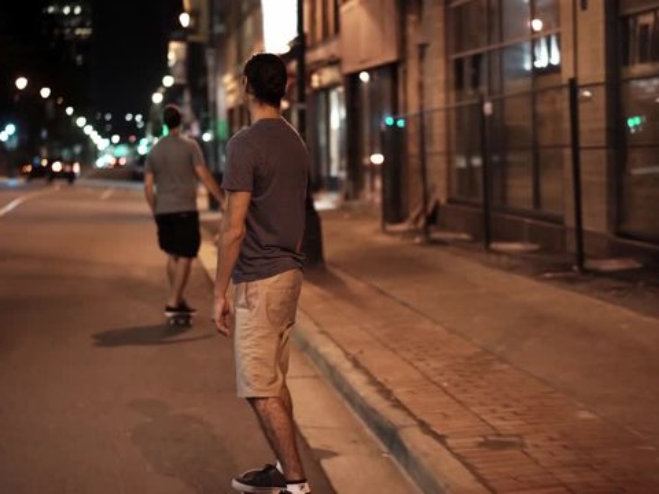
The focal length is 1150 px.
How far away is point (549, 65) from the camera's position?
612 inches

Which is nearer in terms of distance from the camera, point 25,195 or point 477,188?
point 477,188

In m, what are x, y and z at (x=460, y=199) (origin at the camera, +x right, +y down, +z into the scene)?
(2.12, -0.77, 18.63)

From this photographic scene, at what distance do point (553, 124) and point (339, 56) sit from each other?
54.9 ft

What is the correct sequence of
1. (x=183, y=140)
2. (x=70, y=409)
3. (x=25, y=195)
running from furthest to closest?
(x=25, y=195) > (x=183, y=140) > (x=70, y=409)

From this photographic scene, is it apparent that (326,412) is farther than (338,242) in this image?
No

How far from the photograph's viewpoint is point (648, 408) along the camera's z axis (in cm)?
674

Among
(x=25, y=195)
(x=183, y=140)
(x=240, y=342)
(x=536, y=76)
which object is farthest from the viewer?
(x=25, y=195)

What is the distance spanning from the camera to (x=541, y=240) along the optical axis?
15109 millimetres

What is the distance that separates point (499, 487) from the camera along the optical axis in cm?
520

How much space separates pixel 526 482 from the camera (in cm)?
529

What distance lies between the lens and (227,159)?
5.07 meters

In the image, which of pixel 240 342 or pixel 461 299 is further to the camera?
pixel 461 299

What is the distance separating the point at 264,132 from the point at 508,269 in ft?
29.0

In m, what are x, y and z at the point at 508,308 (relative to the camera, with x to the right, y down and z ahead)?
(1.65, 0.56, 10.66)

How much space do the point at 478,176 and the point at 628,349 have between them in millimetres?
9144

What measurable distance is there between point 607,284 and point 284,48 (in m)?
13.9

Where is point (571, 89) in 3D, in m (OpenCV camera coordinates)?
(2.53, -1.64, 12.09)

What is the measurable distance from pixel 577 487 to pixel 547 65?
1120 cm

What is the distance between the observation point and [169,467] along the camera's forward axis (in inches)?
238

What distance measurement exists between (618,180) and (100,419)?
297 inches

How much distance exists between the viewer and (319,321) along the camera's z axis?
10198 mm

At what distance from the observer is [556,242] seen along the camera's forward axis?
14659mm
